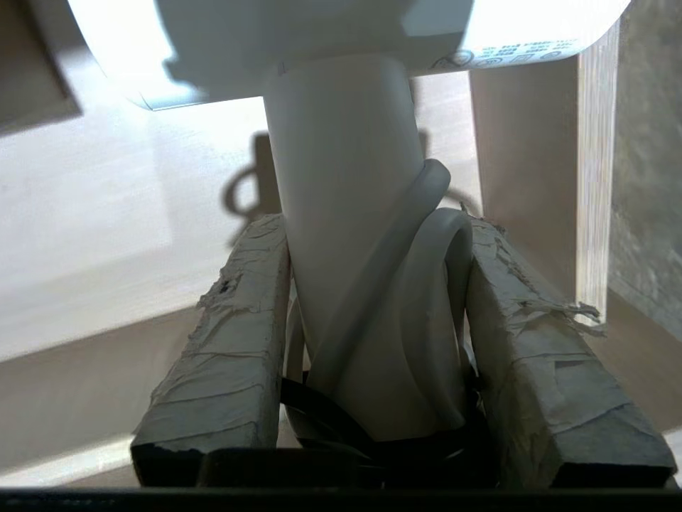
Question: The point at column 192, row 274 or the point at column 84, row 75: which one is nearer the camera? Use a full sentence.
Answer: Between the point at column 84, row 75 and the point at column 192, row 274, the nearer to the camera turns out to be the point at column 84, row 75.

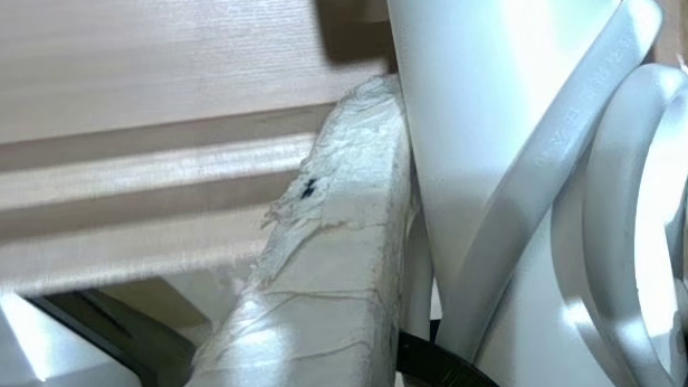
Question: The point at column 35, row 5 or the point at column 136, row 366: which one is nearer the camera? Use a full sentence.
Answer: Between the point at column 136, row 366 and the point at column 35, row 5, the nearer to the camera turns out to be the point at column 35, row 5.

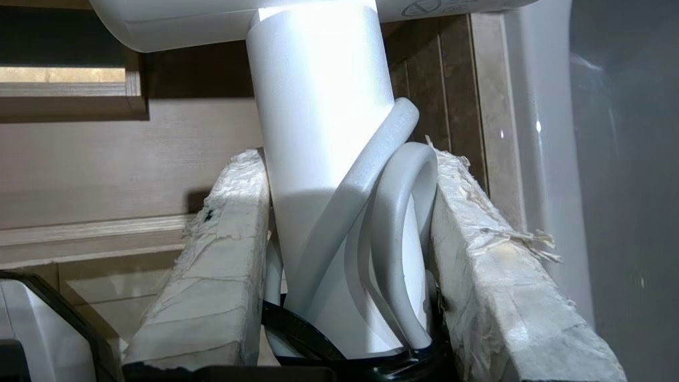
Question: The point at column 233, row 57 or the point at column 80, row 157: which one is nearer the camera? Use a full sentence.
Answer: Between the point at column 80, row 157 and the point at column 233, row 57, the nearer to the camera turns out to be the point at column 80, row 157.

